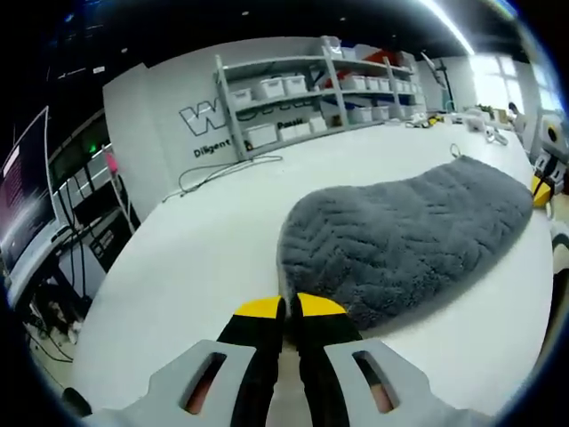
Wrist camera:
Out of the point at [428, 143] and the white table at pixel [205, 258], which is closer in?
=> white table at pixel [205, 258]
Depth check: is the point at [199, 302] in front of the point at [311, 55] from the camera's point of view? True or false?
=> true
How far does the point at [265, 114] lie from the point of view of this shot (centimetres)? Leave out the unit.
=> 254.0
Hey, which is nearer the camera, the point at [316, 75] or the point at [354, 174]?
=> point at [354, 174]
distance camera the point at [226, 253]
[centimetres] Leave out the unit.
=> 23.0
